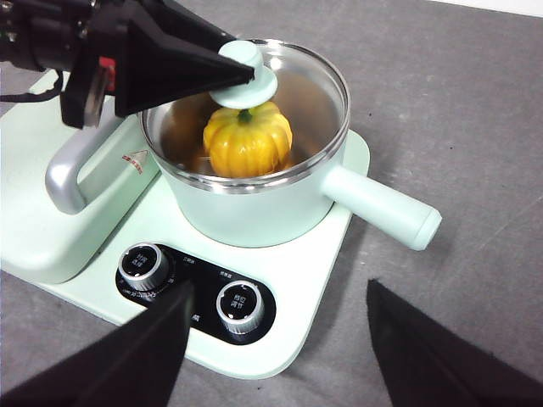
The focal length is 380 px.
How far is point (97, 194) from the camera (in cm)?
31.7
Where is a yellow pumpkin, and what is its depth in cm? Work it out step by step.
Location: (248, 142)
Edges: (204, 146), (291, 135)
Size in pixels = sqrt((291 - 204)**2 + (146 - 135)**2) = 88 px
True size ~ 7.9 cm
Depth = focal length * true size / size in pixels = 380 * 7.9 / 88 = 34.1 cm
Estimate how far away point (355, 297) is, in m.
0.35
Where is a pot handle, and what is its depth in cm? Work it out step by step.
Location: (402, 216)
Edges: (325, 179), (433, 233)
Size in pixels = sqrt((433 - 325)**2 + (233 - 179)**2) = 121 px
True size ~ 8.3 cm
Depth = focal length * true size / size in pixels = 380 * 8.3 / 121 = 26.1 cm
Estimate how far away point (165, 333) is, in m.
0.10
